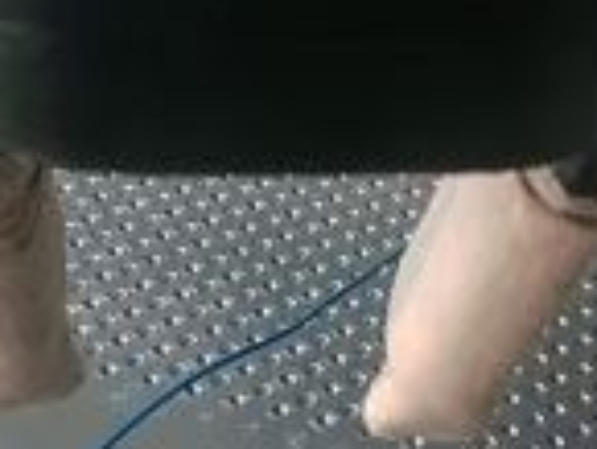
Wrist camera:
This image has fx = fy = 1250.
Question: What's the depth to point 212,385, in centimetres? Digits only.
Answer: 55.6

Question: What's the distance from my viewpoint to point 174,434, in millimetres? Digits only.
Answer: 531

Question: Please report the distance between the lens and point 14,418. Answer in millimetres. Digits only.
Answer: 524

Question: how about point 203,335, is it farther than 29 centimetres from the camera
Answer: yes

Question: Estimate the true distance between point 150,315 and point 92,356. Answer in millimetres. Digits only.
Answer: 38

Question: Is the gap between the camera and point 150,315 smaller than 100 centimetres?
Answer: yes

